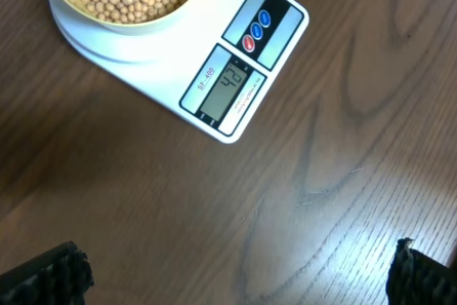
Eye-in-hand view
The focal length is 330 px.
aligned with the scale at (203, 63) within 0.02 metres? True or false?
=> False
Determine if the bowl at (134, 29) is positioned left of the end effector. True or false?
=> True
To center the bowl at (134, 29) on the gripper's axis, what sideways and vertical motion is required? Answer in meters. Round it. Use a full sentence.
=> The sideways and vertical offset from the gripper's axis to the bowl at (134, 29) is 0.08 metres left and 0.04 metres up.
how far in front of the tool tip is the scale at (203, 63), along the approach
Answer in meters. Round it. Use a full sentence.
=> The along-axis distance from the fingertips to the scale at (203, 63) works out to 0.23 metres.
